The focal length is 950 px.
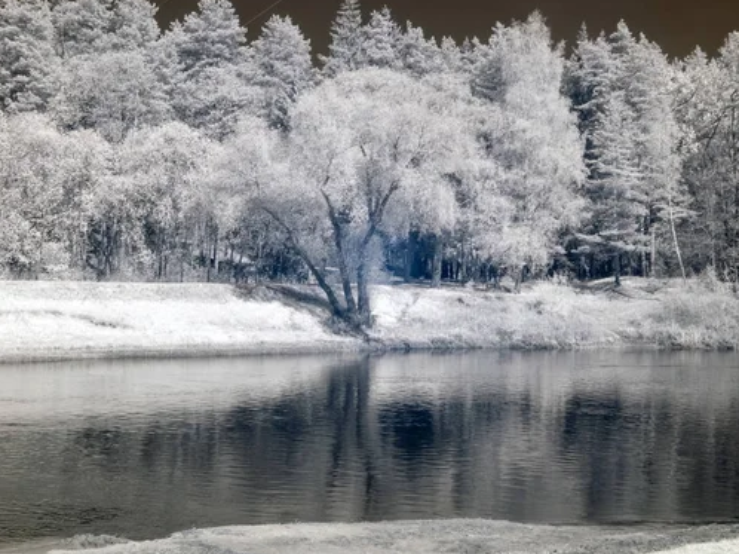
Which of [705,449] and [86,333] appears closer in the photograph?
[705,449]

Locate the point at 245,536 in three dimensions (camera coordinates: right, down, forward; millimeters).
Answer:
(-2591, 5430, 20089)

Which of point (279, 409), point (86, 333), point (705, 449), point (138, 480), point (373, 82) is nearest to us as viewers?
point (138, 480)

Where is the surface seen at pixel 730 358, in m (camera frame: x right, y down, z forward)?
(23.85, 5.38, 62.74)

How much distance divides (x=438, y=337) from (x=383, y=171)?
12318 millimetres

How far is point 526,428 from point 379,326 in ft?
105

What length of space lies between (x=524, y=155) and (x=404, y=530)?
5778cm

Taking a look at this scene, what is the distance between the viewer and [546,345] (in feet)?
226

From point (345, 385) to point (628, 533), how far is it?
26192 millimetres

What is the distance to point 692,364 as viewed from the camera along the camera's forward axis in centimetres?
5865

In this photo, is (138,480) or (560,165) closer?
(138,480)

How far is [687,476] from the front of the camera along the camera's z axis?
28049mm

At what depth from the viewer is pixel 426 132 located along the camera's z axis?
65.2 m

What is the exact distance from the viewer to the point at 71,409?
36.6m

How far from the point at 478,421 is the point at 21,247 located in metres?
37.8

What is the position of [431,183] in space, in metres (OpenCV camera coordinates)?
(4.22, -6.41, 65.13)

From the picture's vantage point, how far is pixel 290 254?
75.6 meters

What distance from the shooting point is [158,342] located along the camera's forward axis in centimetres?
5804

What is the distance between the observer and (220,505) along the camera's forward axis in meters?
23.6

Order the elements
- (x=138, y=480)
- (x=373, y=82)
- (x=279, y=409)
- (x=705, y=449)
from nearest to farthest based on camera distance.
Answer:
(x=138, y=480) → (x=705, y=449) → (x=279, y=409) → (x=373, y=82)

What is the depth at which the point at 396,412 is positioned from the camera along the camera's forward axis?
127ft

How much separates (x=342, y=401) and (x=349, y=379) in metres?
7.44

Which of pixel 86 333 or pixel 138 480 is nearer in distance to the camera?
pixel 138 480
